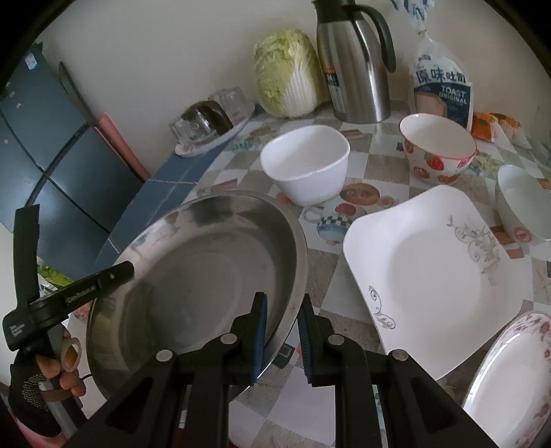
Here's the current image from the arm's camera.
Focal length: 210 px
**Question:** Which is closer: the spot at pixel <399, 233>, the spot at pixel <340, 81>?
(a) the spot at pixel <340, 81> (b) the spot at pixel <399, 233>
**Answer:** b

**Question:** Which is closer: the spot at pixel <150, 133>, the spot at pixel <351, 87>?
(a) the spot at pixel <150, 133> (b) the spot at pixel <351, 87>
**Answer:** b

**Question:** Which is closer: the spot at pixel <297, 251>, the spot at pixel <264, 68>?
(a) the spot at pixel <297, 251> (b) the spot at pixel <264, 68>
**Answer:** a

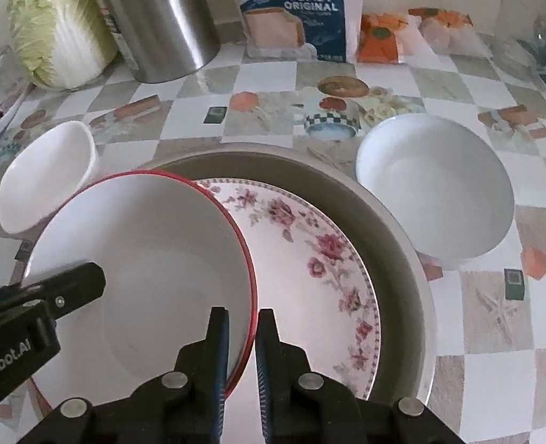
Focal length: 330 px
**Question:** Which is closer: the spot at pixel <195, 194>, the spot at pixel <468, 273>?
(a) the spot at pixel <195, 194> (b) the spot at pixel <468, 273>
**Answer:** a

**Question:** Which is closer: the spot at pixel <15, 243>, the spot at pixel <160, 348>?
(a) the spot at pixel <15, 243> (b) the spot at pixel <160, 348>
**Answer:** b

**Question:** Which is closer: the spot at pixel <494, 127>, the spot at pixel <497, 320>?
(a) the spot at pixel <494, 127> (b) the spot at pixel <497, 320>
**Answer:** b

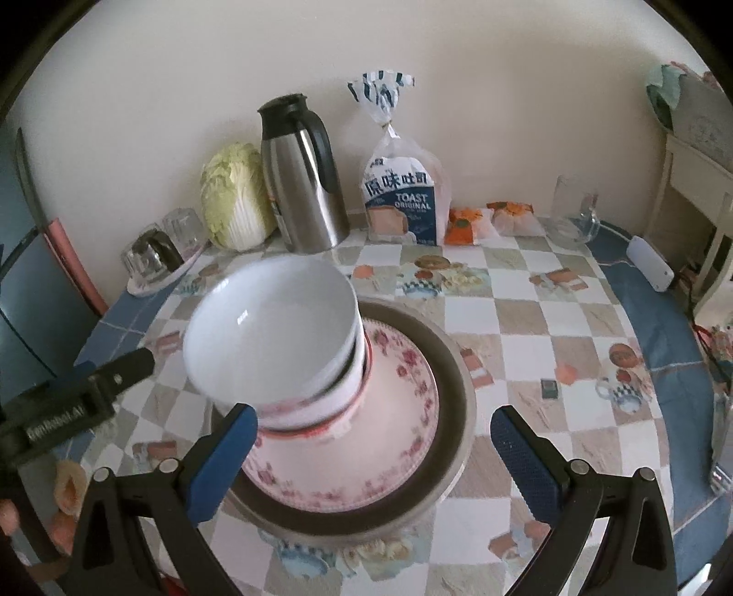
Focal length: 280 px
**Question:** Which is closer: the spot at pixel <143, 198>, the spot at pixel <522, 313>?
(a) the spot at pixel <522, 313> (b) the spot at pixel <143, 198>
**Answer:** a

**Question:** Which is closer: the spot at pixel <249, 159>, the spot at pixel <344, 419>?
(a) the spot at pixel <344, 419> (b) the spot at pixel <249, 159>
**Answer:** a

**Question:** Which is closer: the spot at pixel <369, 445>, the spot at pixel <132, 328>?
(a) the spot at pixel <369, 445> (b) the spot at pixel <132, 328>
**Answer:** a

